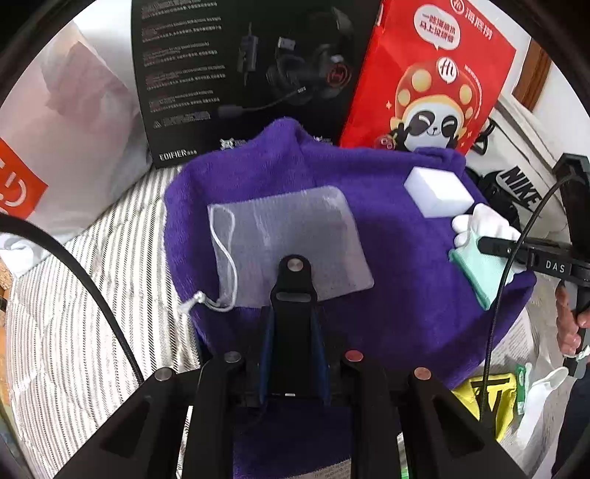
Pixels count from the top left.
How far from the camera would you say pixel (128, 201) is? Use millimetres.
The depth is 174 millimetres.
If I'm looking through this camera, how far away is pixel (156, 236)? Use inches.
I'd say 6 inches.
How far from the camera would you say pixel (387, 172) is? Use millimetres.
It's 215 millimetres away.
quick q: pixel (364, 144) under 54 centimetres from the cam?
Yes
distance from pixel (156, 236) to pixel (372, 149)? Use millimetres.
It comes to 215 millimetres.
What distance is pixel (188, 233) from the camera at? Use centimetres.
I'd estimate 12 centimetres.
